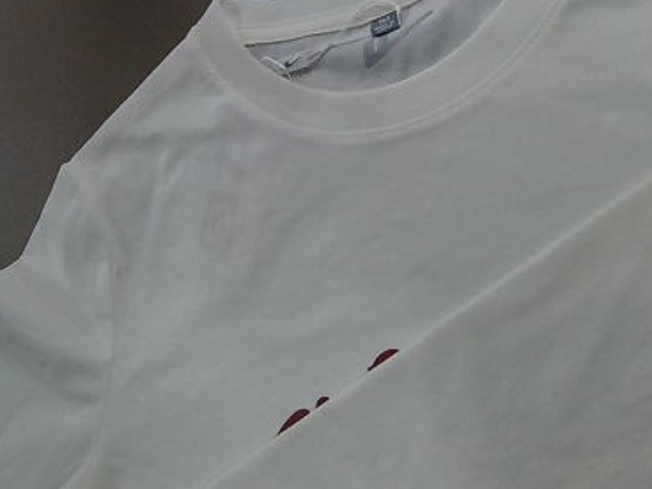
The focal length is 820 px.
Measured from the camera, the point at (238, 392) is 39.8cm away.
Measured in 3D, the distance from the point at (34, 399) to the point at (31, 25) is 22.8cm.
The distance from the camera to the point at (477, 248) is 35.8cm.
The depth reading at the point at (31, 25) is 49.0cm.
